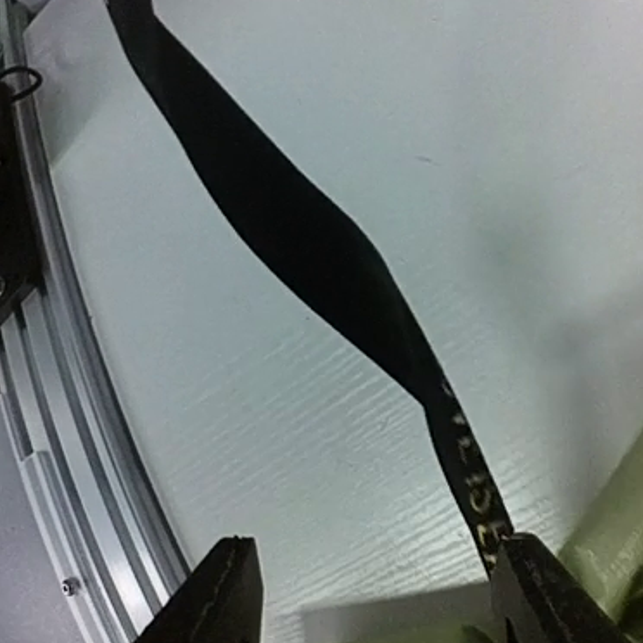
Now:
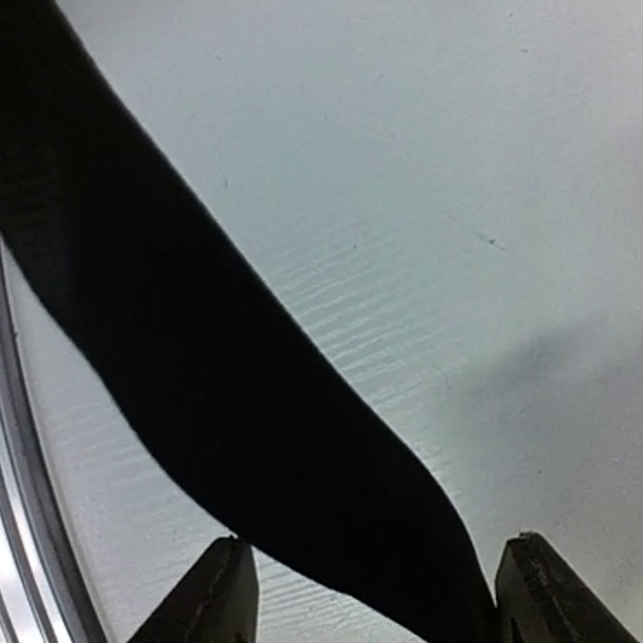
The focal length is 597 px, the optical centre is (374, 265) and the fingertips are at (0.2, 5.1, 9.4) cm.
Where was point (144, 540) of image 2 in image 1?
[211, 457]
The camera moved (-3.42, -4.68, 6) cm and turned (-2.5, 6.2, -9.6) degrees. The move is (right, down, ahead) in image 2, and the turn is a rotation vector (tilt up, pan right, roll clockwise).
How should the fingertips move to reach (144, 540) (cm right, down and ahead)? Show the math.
Same point in image 1: (211, 457)
Lens distortion: too large to triangulate
Depth by eye: about 21.1 cm
Right of the camera: about -9.3 cm
Down from the camera: about 11.1 cm
From the fingertips = (right, down, depth) - fingertips = (-9.3, 11.1, 21.1) - (0.2, 5.1, 9.4) = (-9.5, 6.0, 11.7) cm
Would closing now pinch that exact spot? no
